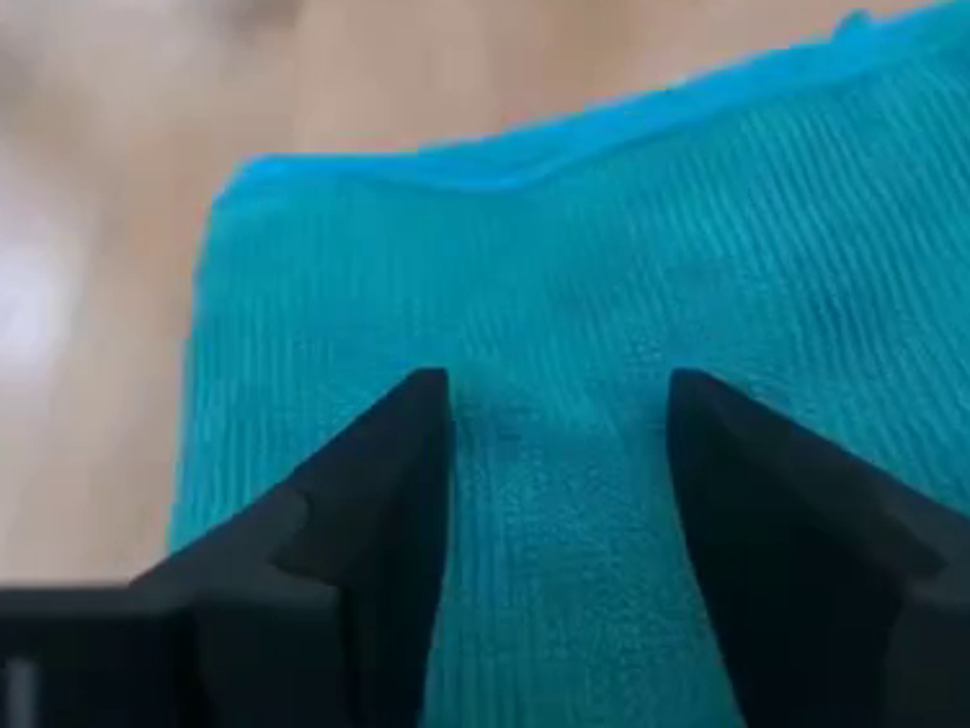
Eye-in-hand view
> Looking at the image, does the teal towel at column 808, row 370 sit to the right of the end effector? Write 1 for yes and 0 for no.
1
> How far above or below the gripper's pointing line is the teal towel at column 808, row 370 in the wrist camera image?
Up by 0.4 centimetres
